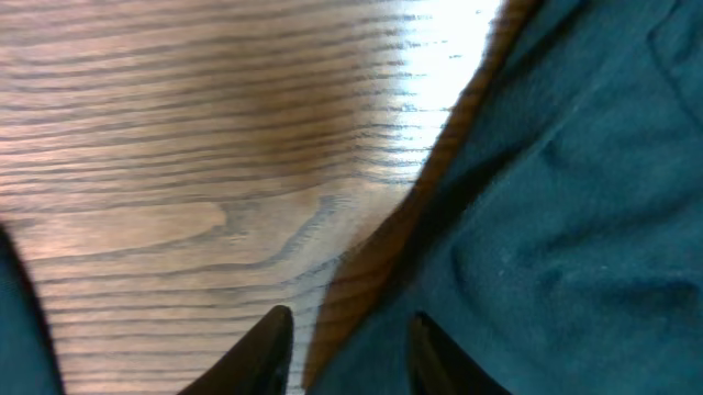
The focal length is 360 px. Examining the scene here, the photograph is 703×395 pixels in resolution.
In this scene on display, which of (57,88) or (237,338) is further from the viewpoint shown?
(237,338)

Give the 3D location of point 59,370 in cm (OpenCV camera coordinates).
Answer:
(-12.6, 7.4, 15.2)

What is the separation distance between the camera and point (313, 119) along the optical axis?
0.377 feet

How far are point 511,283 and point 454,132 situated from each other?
5.7 cm

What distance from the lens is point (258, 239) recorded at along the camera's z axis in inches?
5.07

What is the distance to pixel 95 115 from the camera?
11.9cm

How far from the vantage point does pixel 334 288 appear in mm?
133

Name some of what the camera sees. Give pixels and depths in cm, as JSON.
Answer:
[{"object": "shirt", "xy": [548, 241], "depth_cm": 12.0}]

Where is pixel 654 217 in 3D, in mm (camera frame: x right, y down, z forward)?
(98, 6, 115)

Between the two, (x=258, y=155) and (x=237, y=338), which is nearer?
(x=258, y=155)

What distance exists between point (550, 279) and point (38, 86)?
0.608 feet

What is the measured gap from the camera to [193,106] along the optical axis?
0.380ft

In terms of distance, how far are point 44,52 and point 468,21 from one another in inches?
5.25

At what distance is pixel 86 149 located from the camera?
0.401ft

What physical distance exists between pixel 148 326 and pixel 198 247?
0.144ft

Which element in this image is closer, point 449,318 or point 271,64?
point 271,64

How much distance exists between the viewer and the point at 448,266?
0.125 meters

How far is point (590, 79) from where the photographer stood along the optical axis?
0.103 metres
